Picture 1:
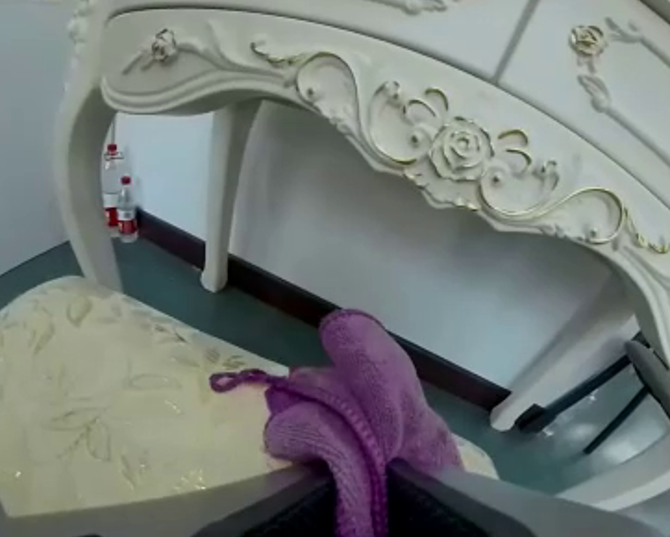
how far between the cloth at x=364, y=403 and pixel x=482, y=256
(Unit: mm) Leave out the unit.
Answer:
596
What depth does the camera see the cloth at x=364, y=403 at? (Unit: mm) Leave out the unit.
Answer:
100
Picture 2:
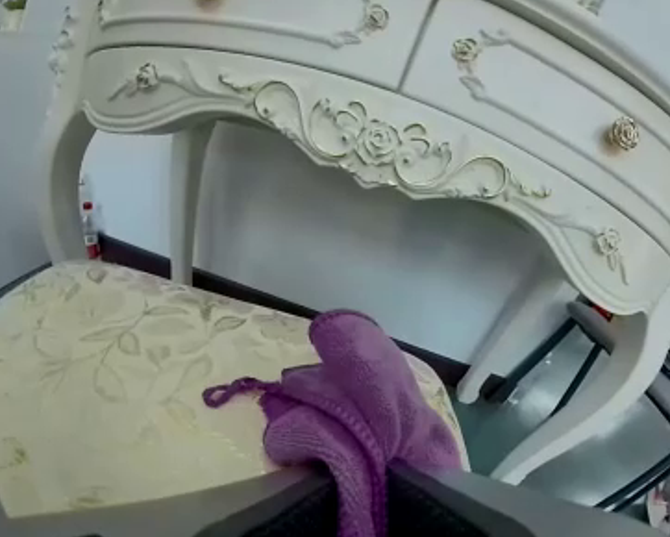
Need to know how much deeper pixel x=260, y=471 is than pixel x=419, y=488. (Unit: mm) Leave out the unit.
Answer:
28
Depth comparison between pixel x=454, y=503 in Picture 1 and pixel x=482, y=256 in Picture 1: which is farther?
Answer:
pixel x=482, y=256 in Picture 1
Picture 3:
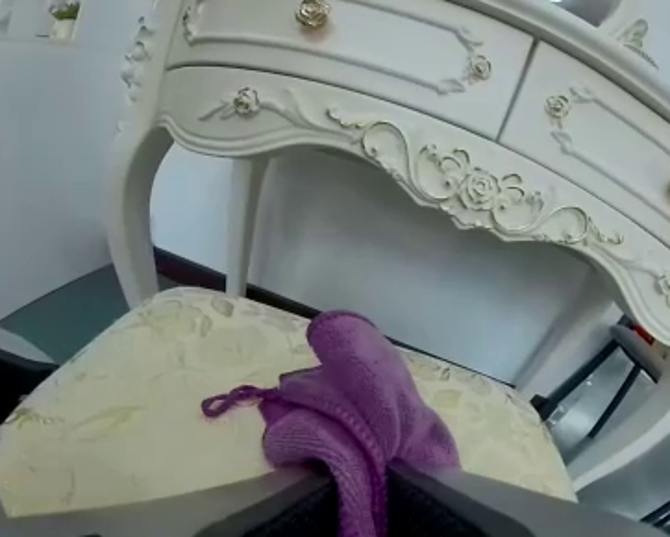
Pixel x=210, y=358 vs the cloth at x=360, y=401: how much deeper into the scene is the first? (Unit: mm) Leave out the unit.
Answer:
50
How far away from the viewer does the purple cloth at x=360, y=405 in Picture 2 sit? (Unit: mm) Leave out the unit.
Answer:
99
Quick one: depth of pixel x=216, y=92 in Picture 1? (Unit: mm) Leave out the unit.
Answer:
211
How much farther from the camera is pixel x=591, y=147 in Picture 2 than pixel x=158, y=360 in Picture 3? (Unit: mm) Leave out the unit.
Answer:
63
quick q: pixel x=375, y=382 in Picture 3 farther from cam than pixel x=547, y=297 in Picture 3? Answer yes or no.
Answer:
No
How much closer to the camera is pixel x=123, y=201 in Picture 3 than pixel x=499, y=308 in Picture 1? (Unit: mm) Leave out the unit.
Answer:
244
